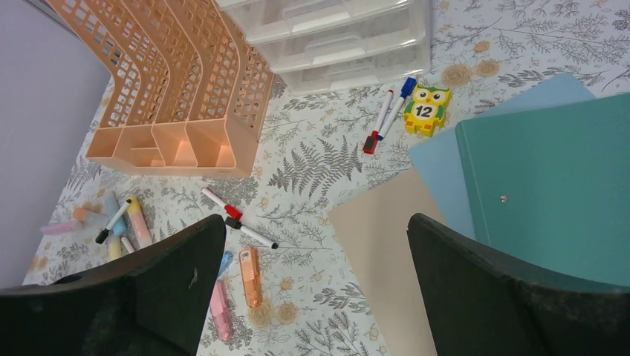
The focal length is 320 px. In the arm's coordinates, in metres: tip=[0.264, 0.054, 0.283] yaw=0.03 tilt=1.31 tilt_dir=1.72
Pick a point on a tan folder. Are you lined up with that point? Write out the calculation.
Tan folder: pixel (371, 219)
Spot straight below the gripper: (413, 281)
Offset right in the picture ≈ -0.043 m
Offset up in the picture ≈ 0.079 m
Picture right, in the arm's axes = (cos(yaw), sin(yaw)) = (cos(0.03), sin(0.03)) = (1.000, 0.030)
Picture up, in the arm's axes = (-sin(yaw), cos(yaw)) = (-0.030, 1.000)
Move = offset right × picture right + offset up × picture up = -0.043 × (1.000, 0.030) + 0.079 × (-0.030, 1.000) = (-0.045, 0.078) m
Target = tip + move = (0.264, 0.054) + (-0.045, 0.078) = (0.219, 0.132) m
Distance to move = √((-0.045)² + 0.078²) = 0.090 m
Lined up (within 0.02 m)? 0.090 ≥ 0.02, so no
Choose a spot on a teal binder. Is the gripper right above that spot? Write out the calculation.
Teal binder: pixel (545, 157)
Spot straight below the gripper: (413, 281)
Offset right in the picture ≈ 0.163 m
Offset up in the picture ≈ 0.123 m
Picture right, in the arm's axes = (cos(yaw), sin(yaw)) = (cos(0.03), sin(0.03)) = (1.000, 0.030)
Picture up, in the arm's axes = (-sin(yaw), cos(yaw)) = (-0.030, 1.000)
Move = offset right × picture right + offset up × picture up = 0.163 × (1.000, 0.030) + 0.123 × (-0.030, 1.000) = (0.159, 0.128) m
Target = tip + move = (0.264, 0.054) + (0.159, 0.128) = (0.423, 0.182) m
Distance to move = √(0.159² + 0.128²) = 0.204 m
Lined up (within 0.02 m)? 0.204 ≥ 0.02, so no
